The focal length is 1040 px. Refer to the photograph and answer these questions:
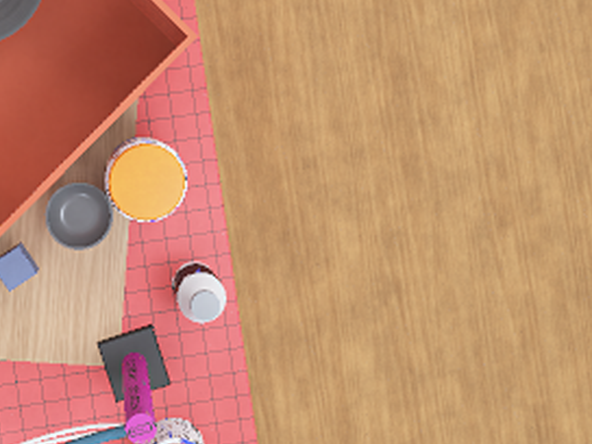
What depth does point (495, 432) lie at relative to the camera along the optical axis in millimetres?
2010

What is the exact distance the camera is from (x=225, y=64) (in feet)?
6.064

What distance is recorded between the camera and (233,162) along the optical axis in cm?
187.0

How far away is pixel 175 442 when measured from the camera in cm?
113.9

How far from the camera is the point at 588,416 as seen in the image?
2038 mm

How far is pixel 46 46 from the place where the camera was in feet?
3.773

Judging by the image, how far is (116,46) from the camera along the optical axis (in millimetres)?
1164

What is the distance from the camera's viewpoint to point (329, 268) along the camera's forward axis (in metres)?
1.922

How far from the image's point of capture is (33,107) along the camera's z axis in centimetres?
115.5

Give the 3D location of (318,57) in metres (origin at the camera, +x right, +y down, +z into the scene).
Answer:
(0.041, -0.296, 1.877)
